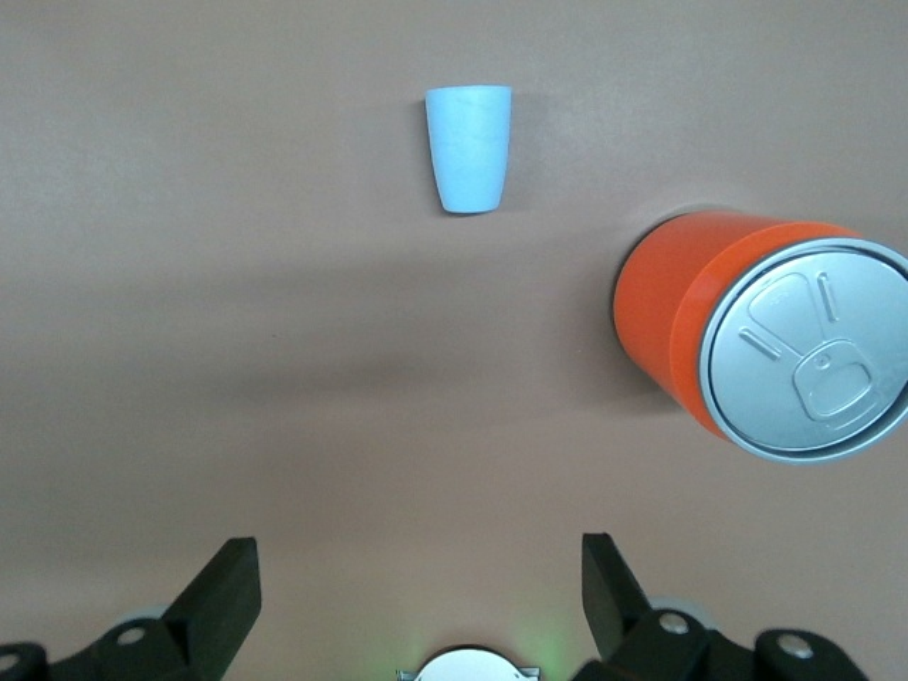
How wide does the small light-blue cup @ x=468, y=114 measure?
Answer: roughly 6.8 centimeters
